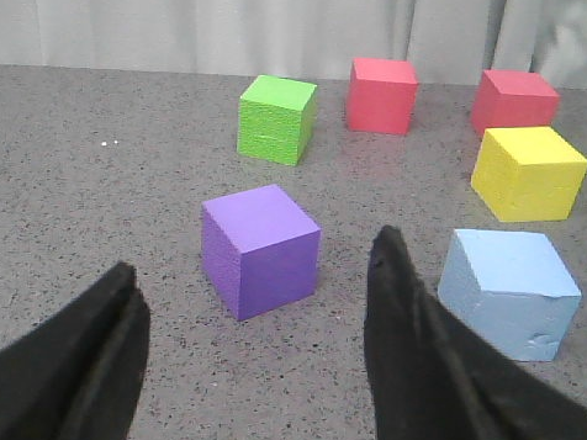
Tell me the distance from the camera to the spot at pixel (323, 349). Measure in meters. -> approximately 0.396 m
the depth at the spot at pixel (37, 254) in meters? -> approximately 0.443 m
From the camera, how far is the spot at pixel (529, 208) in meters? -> approximately 0.524 m
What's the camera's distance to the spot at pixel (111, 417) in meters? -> approximately 0.095 m
